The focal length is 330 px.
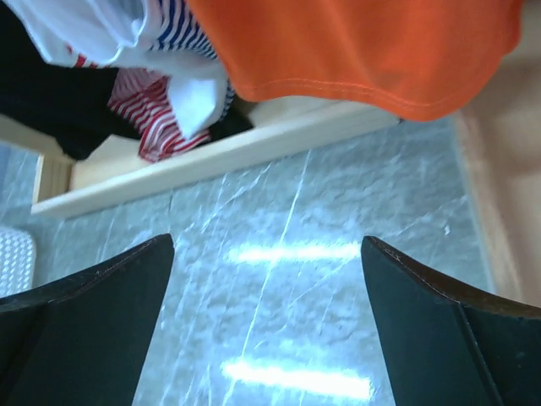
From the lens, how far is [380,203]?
1.075ft

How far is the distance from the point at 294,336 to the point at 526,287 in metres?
0.207

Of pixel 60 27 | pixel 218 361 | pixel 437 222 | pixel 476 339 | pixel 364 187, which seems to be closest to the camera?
pixel 476 339

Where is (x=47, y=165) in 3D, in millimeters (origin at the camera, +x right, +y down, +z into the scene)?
(-389, -61, 557)

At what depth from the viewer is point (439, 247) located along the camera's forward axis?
294 millimetres

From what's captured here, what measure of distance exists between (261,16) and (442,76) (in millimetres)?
100

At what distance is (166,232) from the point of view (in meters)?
0.454

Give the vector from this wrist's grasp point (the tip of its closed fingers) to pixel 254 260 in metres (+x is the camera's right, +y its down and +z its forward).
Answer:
(-0.021, 0.049, 0.231)

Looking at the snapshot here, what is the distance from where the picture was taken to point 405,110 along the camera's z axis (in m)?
0.196

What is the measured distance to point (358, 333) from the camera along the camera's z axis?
31.0cm

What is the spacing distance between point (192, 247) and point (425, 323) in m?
0.373

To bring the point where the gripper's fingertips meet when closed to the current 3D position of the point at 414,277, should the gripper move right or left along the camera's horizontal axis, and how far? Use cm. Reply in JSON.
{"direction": "right", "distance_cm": 4.5}

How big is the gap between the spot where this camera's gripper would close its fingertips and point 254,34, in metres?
0.120

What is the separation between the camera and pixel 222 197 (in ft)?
1.384

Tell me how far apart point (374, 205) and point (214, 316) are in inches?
8.77

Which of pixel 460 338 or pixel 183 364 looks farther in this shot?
pixel 183 364

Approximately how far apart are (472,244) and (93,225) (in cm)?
52.8

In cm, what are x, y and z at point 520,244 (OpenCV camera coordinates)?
(19.2, 3.4, 26.0)

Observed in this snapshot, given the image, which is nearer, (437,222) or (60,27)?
(60,27)

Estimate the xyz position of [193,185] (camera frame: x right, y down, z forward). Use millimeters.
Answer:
(-113, -21, 450)

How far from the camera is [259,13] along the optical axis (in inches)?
6.87

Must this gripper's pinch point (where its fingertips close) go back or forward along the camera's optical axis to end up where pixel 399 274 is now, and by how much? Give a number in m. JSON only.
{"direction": "back", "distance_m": 0.046}

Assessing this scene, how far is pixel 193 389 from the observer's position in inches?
14.97

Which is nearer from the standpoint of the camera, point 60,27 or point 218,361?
point 60,27

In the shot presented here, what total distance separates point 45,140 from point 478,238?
63.9 centimetres

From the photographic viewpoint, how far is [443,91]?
181 millimetres

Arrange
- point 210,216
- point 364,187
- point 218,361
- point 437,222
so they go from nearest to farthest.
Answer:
point 437,222, point 364,187, point 218,361, point 210,216
